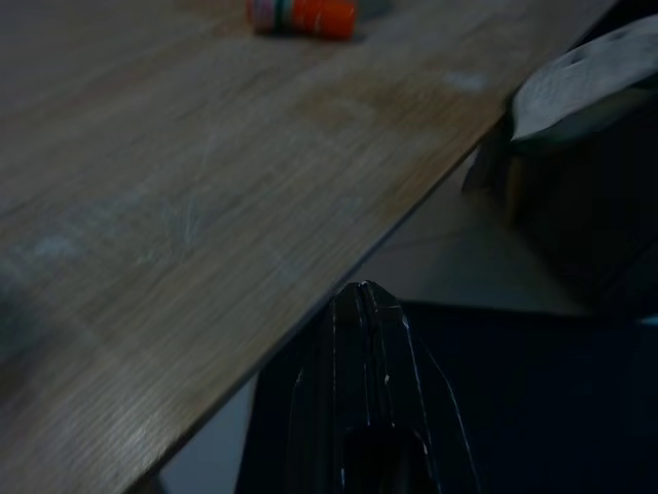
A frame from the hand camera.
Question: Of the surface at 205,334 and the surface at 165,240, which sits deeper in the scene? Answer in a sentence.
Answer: The surface at 165,240 is the more distant one.

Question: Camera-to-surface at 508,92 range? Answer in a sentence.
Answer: I'd say 0.304m.

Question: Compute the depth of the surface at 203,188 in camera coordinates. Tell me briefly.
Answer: Depth: 0.230m.

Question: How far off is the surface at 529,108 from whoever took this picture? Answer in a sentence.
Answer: The camera is 0.256m from the surface at 529,108.

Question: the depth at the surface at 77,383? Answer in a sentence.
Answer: That's 0.158m.

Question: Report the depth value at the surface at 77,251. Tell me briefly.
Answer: Maybe 0.201m.

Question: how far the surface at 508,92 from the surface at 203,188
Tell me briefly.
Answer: Looks like 0.235m.

